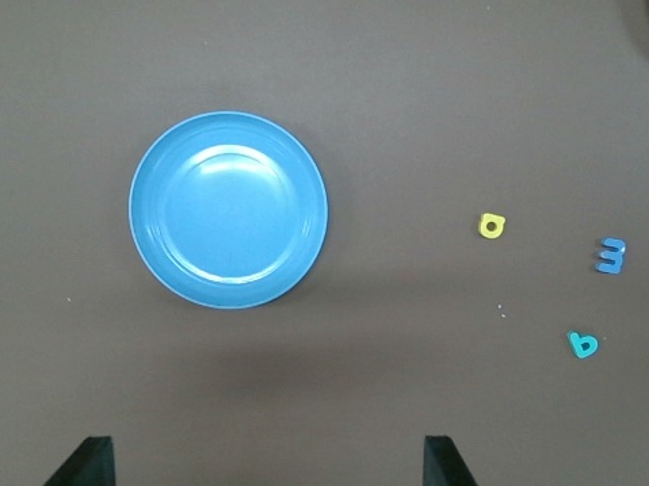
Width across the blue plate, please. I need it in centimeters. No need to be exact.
approx. 20 centimetres
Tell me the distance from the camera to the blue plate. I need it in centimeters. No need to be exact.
approx. 54 centimetres
